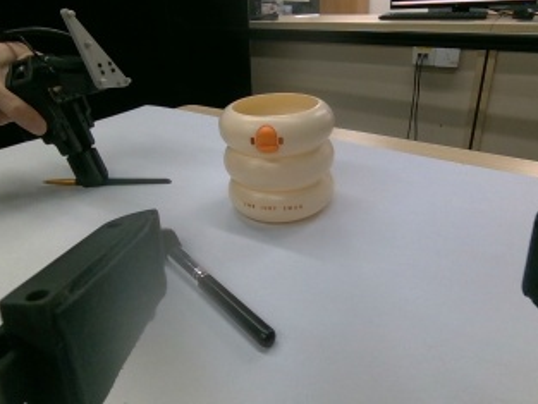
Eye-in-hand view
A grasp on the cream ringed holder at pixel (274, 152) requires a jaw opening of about ten centimetres.
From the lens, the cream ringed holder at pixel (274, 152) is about thirty centimetres away.
